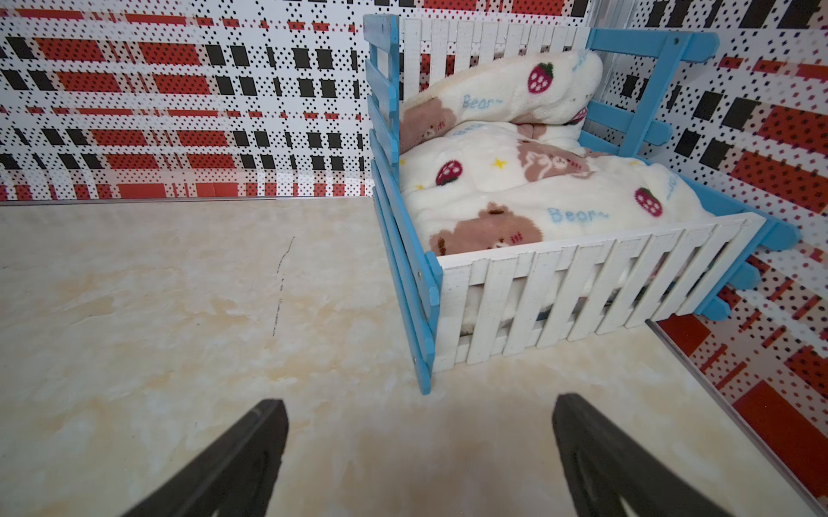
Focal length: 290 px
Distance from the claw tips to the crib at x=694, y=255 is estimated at 27.5 cm.
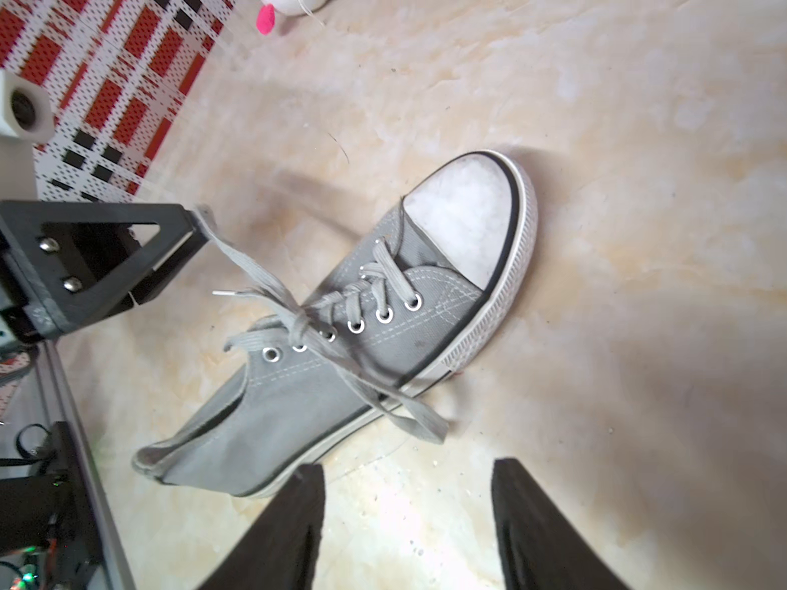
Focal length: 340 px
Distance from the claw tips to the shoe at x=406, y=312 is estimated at 8.7 cm.
